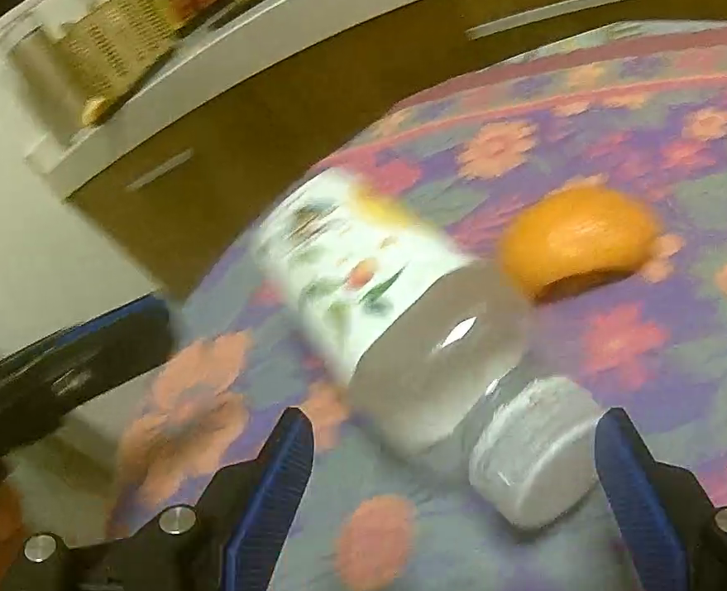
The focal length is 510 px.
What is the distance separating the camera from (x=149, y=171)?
60.2 cm

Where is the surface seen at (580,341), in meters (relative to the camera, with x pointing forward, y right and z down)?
(0.178, 0.080, 0.017)

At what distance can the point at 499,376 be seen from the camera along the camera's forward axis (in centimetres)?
14.1

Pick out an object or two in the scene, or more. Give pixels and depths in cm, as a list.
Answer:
- white cap (535, 461): 12.1 cm

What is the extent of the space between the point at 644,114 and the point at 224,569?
0.905ft

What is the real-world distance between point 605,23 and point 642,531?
39.1 centimetres

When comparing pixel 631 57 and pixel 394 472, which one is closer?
pixel 394 472

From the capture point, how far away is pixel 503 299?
147 mm

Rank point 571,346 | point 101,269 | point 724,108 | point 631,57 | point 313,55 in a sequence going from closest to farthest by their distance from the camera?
1. point 571,346
2. point 724,108
3. point 631,57
4. point 313,55
5. point 101,269

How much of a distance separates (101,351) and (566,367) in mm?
157

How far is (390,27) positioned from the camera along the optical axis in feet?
1.292

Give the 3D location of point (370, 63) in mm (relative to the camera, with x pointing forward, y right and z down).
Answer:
(425, 0, -207)

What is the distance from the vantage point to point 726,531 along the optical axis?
6.0 centimetres

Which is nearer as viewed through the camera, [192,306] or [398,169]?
[398,169]

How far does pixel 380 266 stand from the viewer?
16.0 cm

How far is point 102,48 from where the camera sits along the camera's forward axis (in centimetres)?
64.6

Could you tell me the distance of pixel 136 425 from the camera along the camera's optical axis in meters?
0.322

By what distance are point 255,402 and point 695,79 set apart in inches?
12.00
